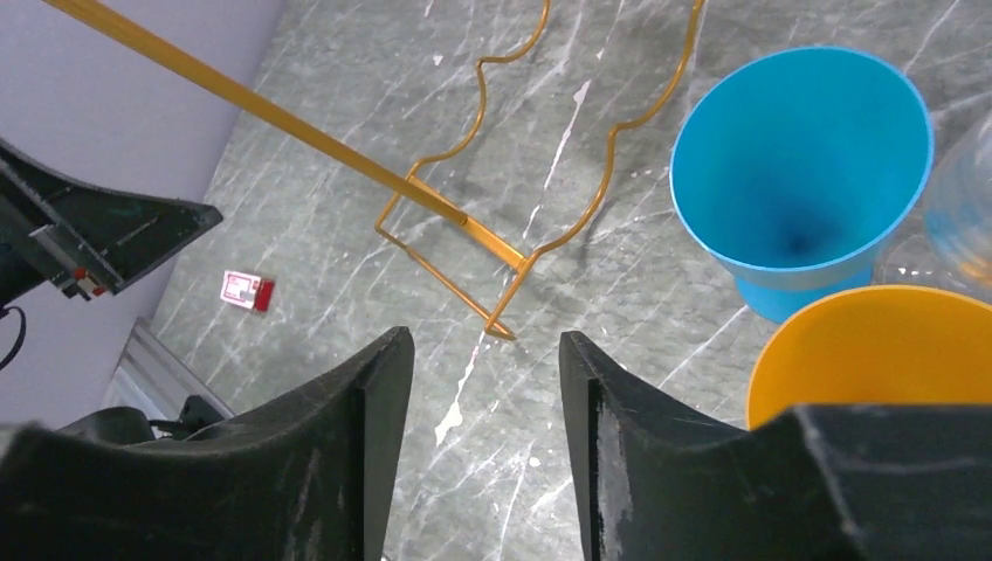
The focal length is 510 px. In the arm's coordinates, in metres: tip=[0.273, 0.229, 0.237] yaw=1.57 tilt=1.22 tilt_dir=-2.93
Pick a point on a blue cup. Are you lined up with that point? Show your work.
Blue cup: at (804, 151)
Spot straight below the gripper: (663, 391)
Gap right in the image ≈ 0.096 m
Gap up in the image ≈ 0.096 m
Image right, in the arm's axes = (cos(yaw), sin(yaw)) = (cos(1.57), sin(1.57)) = (0.001, 1.000)
Image up, in the arm's axes = (-sin(yaw), cos(yaw)) = (-1.000, 0.001)
Move = gap right * image right + gap up * image up = 0.096 * (0.001, 1.000) + 0.096 * (-1.000, 0.001) = (-0.096, 0.096) m
Target = tip + move = (0.273, 0.229) + (-0.096, 0.096) = (0.177, 0.325) m
Length of the move = sqrt((-0.096)^2 + 0.096^2) = 0.136 m
Lined up (within 0.02 m)? 0.136 >= 0.02, so no
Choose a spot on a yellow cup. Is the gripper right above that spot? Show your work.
Yellow cup: at (883, 344)
Spot straight below the gripper: (663, 391)
Gap right in the image ≈ 0.108 m
Gap up in the image ≈ 0.005 m
Image right, in the arm's axes = (cos(yaw), sin(yaw)) = (cos(1.57), sin(1.57)) = (0.001, 1.000)
Image up, in the arm's axes = (-sin(yaw), cos(yaw)) = (-1.000, 0.001)
Move = gap right * image right + gap up * image up = 0.108 * (0.001, 1.000) + 0.005 * (-1.000, 0.001) = (-0.005, 0.108) m
Target = tip + move = (0.273, 0.229) + (-0.005, 0.108) = (0.268, 0.337) m
Length of the move = sqrt((-0.005)^2 + 0.108^2) = 0.108 m
Lined up (within 0.02 m)? 0.108 >= 0.02, so no
